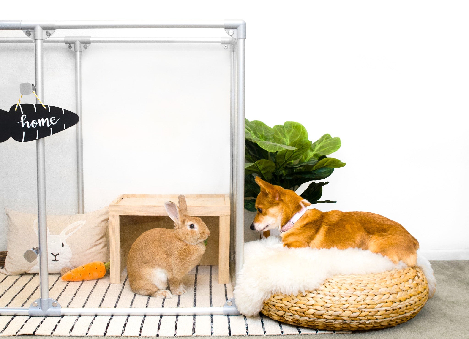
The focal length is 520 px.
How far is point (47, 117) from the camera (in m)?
1.72
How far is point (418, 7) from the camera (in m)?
2.27
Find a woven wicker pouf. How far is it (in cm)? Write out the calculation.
Pixel: (355, 301)
Edge pixels: (263, 313), (426, 291)
Size in the image = sqrt((426 - 263)^2 + (313 - 291)^2) = 164 px
Real size ≈ 52.4 cm
Depth = focal length * real size / size in the image = 520 * 52.4 / 164 = 166.1 cm
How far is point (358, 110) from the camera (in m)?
2.31
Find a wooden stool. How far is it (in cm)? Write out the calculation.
Pixel: (159, 210)
Edge pixels: (109, 228), (229, 221)
Size in the image = sqrt((229 - 109)^2 + (228 - 221)^2) = 120 px
Real size ≈ 40.7 cm
Depth = focal length * real size / size in the image = 520 * 40.7 / 120 = 176.4 cm
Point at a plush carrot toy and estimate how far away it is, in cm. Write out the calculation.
Pixel: (87, 272)
Edge pixels: (62, 278), (109, 266)
Size in the image = sqrt((109 - 62)^2 + (278 - 266)^2) = 49 px
Real size ≈ 16.5 cm
Depth = focal length * real size / size in the image = 520 * 16.5 / 49 = 175.1 cm
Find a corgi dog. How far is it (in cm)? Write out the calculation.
Pixel: (330, 226)
Edge pixels: (256, 206), (418, 248)
Size in the image = sqrt((418 - 256)^2 + (248 - 206)^2) = 167 px
Real size ≈ 58.3 cm
Depth = focal length * real size / size in the image = 520 * 58.3 / 167 = 181.5 cm
